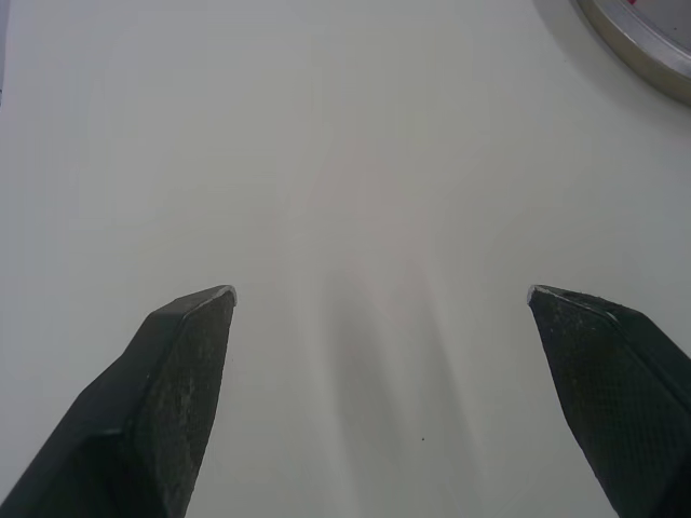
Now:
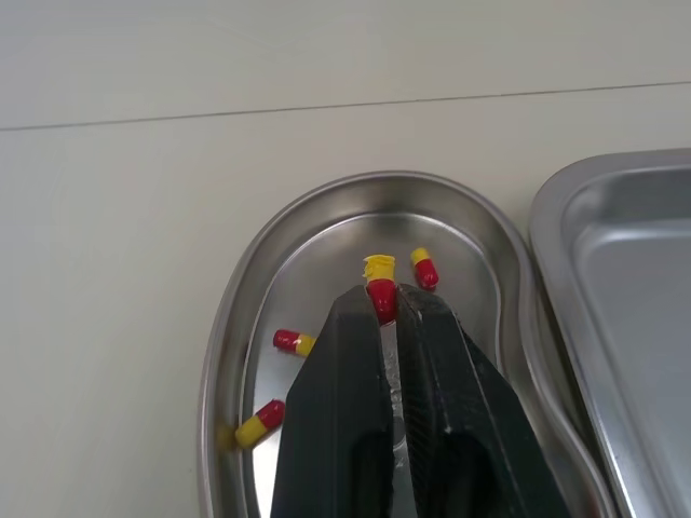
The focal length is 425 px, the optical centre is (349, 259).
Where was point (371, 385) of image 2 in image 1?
on the gripper
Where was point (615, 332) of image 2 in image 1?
out of view
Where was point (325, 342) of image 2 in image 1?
on the gripper
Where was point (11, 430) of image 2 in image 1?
[387, 88]
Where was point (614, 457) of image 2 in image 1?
out of view
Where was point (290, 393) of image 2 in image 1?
on the gripper
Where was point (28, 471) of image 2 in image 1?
[425, 103]
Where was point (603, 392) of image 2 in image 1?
out of view
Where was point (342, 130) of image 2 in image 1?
out of view
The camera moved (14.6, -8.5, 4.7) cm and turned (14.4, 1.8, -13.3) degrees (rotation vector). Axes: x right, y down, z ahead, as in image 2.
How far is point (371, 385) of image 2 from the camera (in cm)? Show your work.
Match in image 1: it moves with the camera, so can't triangulate
Depth by eye ≈ 6.4 cm
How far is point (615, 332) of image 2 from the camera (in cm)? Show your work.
Match in image 1: out of view, so can't triangulate
Depth by eye ≈ 16.0 cm
